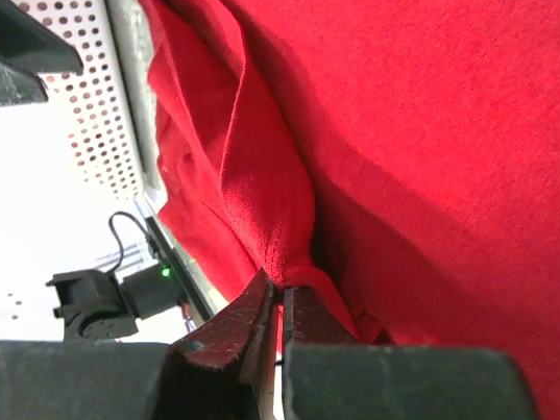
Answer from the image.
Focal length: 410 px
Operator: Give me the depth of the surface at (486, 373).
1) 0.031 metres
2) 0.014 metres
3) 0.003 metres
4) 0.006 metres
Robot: 1) 0.031 metres
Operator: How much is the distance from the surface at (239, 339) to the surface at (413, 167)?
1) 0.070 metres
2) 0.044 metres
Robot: 1) 0.070 metres
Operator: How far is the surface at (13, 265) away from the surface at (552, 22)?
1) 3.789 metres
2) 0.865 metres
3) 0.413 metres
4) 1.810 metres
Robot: 2) 0.865 metres
